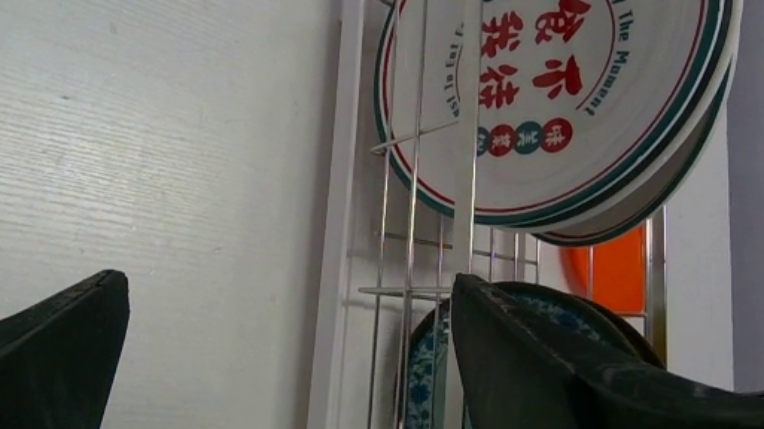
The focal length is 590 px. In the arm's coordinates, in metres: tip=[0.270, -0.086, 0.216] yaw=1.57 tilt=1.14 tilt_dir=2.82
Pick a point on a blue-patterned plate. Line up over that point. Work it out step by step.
Blue-patterned plate: at (565, 310)
Where the gripper would land: (89, 298)
Offset right in the image ≈ 0.247 m
Offset up in the image ≈ -0.006 m
Image right, in the arm's axes = (cos(yaw), sin(yaw)) = (cos(1.57), sin(1.57)) = (0.001, 1.000)
Image up, in the arm's axes = (-sin(yaw), cos(yaw)) = (-1.000, 0.001)
Move = offset right * image right + offset up * image up = 0.247 * (0.001, 1.000) + (-0.006) * (-1.000, 0.001) = (0.006, 0.247) m
New position = tip + move = (0.270, -0.086) + (0.006, 0.247) = (0.276, 0.161) m
Length of the move = sqrt(0.006^2 + 0.247^2) = 0.247 m
Lined up before moving (within 0.02 m)? 0.247 >= 0.02, so no
